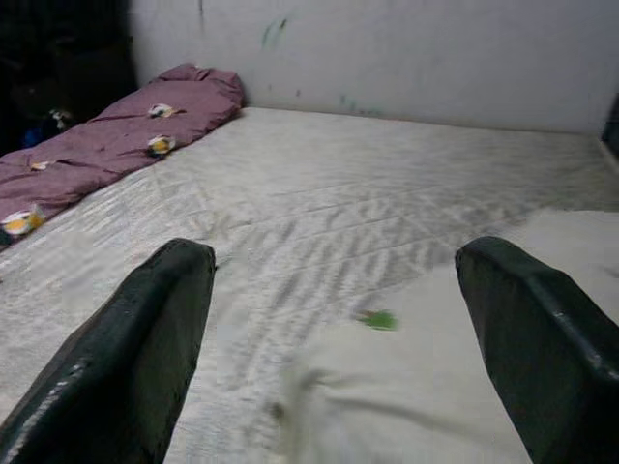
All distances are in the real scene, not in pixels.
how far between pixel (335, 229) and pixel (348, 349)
It's about 42.1 cm.
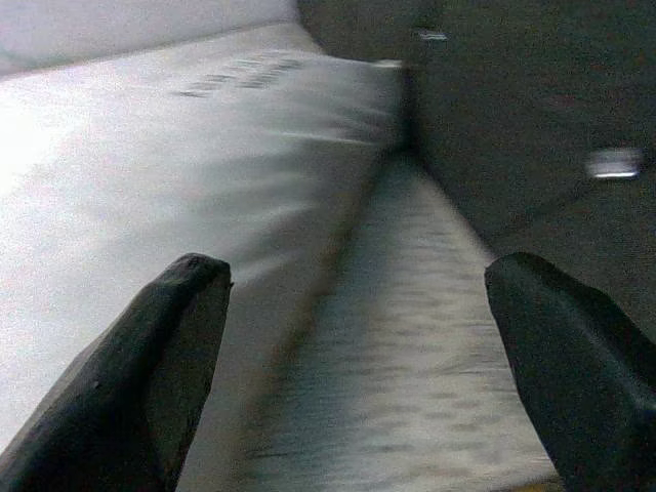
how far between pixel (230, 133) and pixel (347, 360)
It's about 19.8 cm.
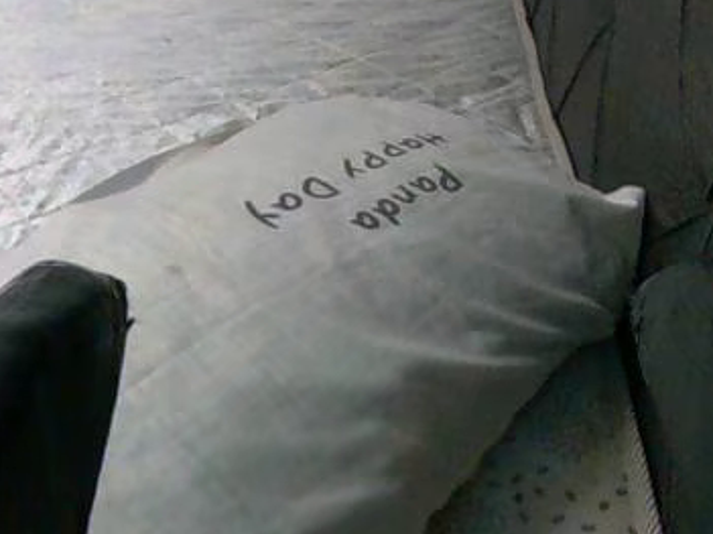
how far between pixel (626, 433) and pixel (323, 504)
It's about 25.3 cm.
